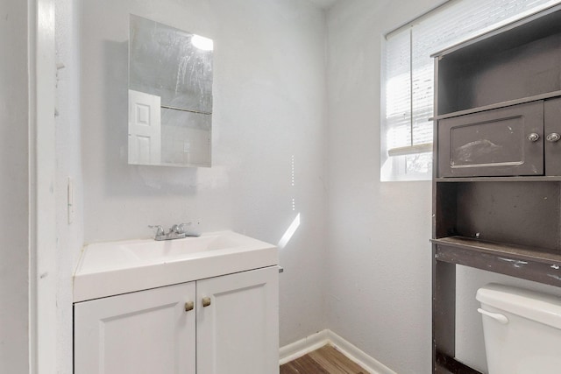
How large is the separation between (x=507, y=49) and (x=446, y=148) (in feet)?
1.62

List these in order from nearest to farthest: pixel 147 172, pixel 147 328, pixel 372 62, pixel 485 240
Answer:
pixel 147 328, pixel 485 240, pixel 147 172, pixel 372 62

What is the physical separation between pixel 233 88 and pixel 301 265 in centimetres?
129

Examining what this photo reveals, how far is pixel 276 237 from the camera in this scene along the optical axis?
176 centimetres

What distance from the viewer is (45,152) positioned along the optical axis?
1.08 feet

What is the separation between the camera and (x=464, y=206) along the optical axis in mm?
1223

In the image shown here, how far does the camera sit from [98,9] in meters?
1.22

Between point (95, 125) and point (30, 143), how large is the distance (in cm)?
112

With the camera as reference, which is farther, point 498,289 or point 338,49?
point 338,49

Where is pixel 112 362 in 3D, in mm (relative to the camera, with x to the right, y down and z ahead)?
(-543, 567, 836)

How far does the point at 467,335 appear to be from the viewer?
1210 millimetres

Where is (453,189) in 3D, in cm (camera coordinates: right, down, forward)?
(82, 1, 123)

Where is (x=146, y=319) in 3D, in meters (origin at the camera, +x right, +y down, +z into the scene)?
(-0.46, 0.45, 0.89)

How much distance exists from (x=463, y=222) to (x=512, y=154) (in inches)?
16.6

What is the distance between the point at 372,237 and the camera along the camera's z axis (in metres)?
1.64

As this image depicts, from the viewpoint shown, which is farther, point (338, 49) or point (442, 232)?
point (338, 49)

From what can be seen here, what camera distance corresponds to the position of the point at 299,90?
1.88m

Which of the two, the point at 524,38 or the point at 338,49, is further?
the point at 338,49

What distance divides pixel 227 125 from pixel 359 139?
2.85ft

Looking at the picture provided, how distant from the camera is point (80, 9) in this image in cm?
113

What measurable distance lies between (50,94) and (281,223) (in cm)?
152

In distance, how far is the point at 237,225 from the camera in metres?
1.61

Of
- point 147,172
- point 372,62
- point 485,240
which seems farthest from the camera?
point 372,62
